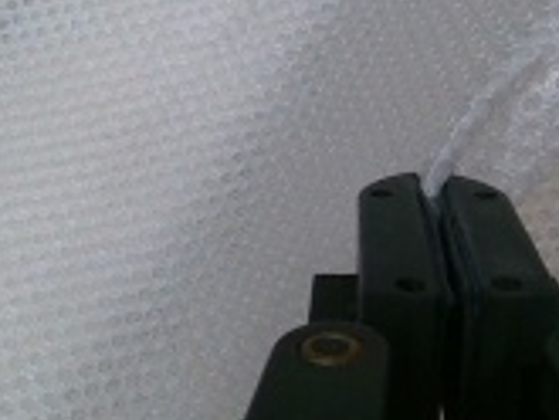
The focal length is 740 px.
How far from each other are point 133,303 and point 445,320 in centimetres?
9.0

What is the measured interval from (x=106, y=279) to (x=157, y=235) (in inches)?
0.55

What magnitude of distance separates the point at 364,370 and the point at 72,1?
143 millimetres

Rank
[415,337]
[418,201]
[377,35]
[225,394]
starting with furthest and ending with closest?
[377,35], [225,394], [418,201], [415,337]

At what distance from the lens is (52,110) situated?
17.7cm

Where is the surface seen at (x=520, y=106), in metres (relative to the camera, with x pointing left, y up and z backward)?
(-0.036, 0.016, -0.108)

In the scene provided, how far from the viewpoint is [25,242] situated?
0.168m

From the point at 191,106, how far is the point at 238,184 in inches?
0.89

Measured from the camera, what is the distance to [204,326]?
0.488 feet

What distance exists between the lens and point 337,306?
93 millimetres

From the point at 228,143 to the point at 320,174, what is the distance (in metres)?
0.023

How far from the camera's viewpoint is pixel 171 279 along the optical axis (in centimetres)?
15.7

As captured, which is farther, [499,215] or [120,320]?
[120,320]

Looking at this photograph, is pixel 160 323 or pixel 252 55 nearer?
pixel 160 323

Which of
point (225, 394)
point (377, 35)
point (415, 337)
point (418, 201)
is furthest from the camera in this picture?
point (377, 35)

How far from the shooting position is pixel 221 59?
0.174 meters

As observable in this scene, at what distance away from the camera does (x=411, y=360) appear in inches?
3.14

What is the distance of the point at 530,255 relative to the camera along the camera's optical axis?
8.4 centimetres

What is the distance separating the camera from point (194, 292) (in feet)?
0.503

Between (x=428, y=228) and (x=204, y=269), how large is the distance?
70 mm

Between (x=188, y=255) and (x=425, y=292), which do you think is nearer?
(x=425, y=292)

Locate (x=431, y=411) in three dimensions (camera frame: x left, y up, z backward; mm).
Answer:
(-17, -23, -81)

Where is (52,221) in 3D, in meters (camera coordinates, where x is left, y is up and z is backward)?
(0.049, -0.003, -0.169)
